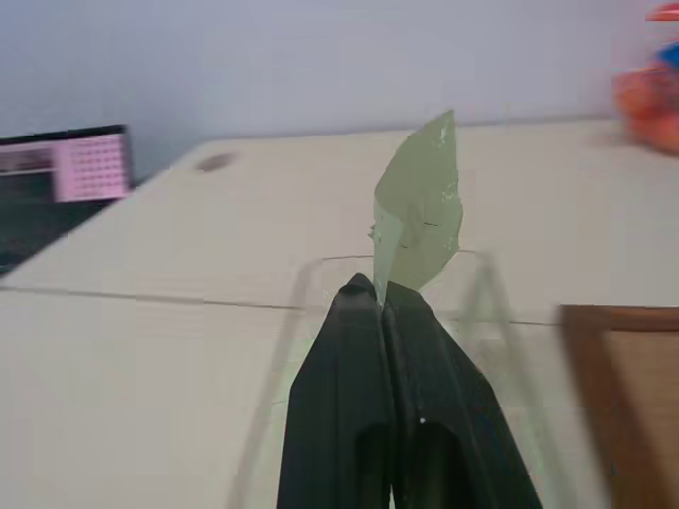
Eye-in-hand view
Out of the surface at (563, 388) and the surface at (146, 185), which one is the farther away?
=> The surface at (146, 185) is further away.
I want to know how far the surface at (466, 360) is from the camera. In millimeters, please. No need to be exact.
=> I'd say 68 mm.
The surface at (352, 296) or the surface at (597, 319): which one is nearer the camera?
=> The nearer one is the surface at (352, 296).
